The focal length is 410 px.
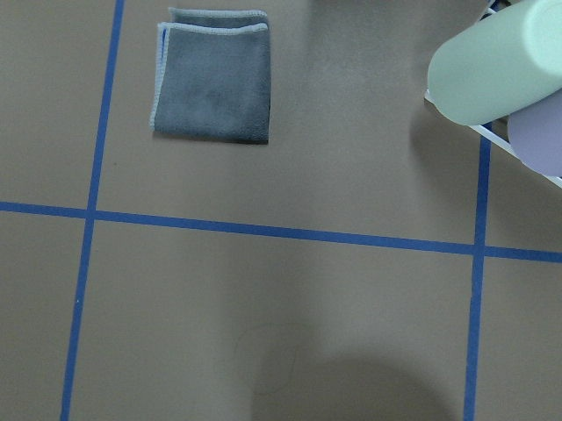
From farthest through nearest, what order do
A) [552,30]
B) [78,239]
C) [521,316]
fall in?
[78,239]
[521,316]
[552,30]

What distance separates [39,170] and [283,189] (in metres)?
0.26

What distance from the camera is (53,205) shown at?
1.417ft

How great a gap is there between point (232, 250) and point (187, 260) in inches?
1.88

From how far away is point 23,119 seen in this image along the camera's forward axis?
1.447 feet

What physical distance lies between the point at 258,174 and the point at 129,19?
0.22 metres

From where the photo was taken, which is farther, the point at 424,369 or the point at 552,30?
the point at 424,369

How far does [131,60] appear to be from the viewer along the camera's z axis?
43.5 cm

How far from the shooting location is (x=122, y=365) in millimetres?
414

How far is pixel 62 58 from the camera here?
0.44m

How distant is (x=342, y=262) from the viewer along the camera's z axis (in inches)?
15.93

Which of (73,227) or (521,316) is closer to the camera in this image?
(521,316)

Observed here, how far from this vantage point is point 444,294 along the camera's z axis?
395 millimetres

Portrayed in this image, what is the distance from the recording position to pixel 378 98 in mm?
413

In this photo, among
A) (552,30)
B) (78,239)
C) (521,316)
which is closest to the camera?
(552,30)

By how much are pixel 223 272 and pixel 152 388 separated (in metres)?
0.14

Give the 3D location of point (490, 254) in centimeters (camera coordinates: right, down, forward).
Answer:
(20.4, 4.5, 39.4)

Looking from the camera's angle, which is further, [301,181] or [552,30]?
[301,181]

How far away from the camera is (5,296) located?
0.43 meters

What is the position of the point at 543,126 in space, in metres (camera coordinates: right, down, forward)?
(0.186, -0.058, 0.286)

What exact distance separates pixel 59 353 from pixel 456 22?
534 millimetres

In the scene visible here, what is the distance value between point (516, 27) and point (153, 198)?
1.132 ft

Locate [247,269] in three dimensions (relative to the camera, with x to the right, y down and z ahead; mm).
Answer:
(-34, 62, 411)
